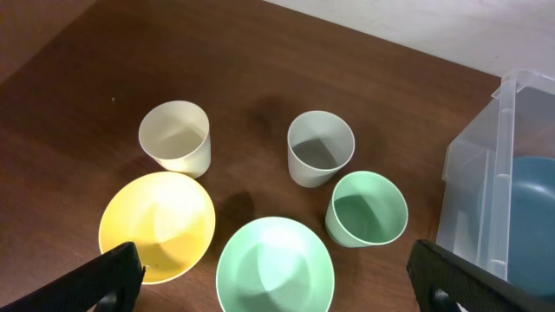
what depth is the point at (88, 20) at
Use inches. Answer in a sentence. The distance from the camera to the point at (88, 20) is 20.0 in.
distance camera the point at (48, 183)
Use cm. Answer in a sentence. The camera sees the point at (48, 183) at a depth of 36.5 cm.
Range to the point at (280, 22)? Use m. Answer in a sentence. The z-distance from the camera to the point at (280, 22) is 0.532 m.
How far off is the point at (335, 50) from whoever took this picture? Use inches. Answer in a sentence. The depth of the point at (335, 50) is 19.9 in.
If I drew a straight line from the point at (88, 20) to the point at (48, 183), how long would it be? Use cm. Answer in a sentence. The point at (48, 183) lies at a distance from the point at (88, 20) of about 32.1 cm.
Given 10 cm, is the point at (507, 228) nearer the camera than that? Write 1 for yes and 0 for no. 0
